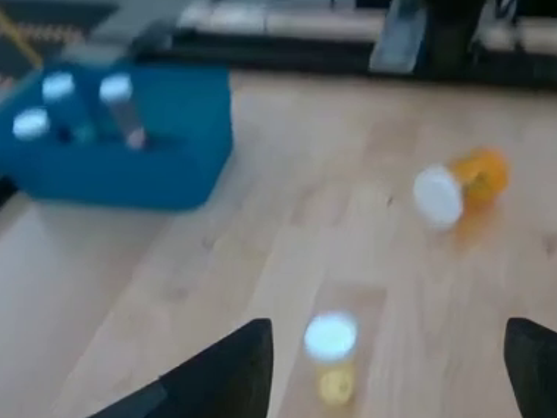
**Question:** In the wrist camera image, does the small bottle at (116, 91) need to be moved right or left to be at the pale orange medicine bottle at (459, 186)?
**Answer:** right

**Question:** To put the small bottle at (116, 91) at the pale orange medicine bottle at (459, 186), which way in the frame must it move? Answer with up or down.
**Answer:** down

